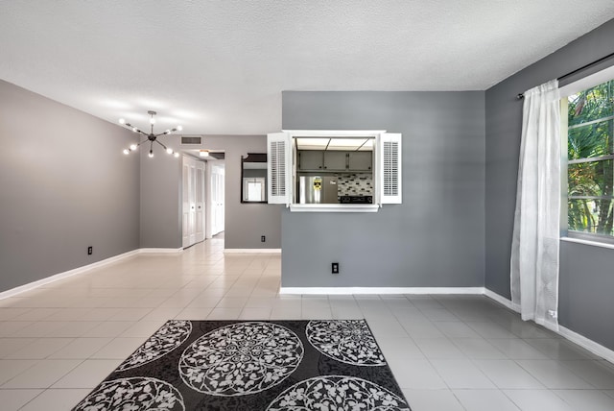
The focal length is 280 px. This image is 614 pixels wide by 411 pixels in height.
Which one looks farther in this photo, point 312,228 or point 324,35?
point 312,228

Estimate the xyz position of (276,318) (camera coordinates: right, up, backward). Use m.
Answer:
(-0.30, -1.13, -2.83)

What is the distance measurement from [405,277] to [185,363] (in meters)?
2.64

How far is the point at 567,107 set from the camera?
2551 millimetres

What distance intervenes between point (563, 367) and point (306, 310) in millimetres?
2097

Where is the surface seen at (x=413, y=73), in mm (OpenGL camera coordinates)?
(1163, 1434, -3064)

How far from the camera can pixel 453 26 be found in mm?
2227

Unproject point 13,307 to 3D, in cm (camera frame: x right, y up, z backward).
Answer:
(-319, -111, -307)

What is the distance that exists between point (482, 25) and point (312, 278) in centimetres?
302

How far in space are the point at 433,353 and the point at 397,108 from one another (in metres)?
2.76

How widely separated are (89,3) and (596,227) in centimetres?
424

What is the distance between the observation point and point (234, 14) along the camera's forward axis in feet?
6.87

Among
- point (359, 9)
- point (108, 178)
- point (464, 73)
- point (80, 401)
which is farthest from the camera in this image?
point (108, 178)

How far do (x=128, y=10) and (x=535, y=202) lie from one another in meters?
3.78

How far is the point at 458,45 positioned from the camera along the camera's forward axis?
2.51 meters

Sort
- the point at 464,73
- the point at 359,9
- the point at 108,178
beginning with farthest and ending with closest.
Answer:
the point at 108,178 → the point at 464,73 → the point at 359,9

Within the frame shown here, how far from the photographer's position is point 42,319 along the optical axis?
9.14 feet

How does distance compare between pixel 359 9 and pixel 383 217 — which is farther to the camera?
pixel 383 217

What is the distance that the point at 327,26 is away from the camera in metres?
2.21

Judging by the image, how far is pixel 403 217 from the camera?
11.8 ft

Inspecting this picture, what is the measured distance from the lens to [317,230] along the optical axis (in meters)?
3.59

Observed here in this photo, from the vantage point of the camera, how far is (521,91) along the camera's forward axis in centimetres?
297

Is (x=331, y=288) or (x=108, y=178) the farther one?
(x=108, y=178)
